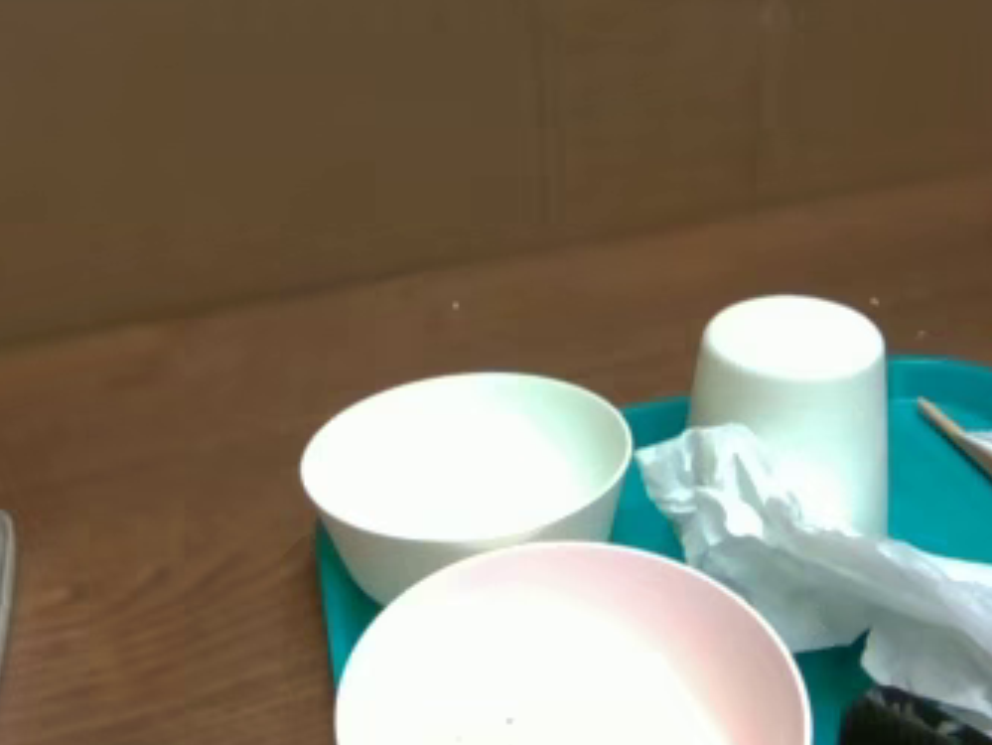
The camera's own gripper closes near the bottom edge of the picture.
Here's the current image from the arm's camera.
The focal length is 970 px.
How far is it, along the gripper's heading, from the fingertips to the white bowl located at (549,603)? A rough figure will do. Reply in plain English.
=> Estimated 0.16 m.
can u tell if the white bowl located at (549,603) is left or right of gripper
Reply in plain English.
=> Right for the white bowl located at (549,603).
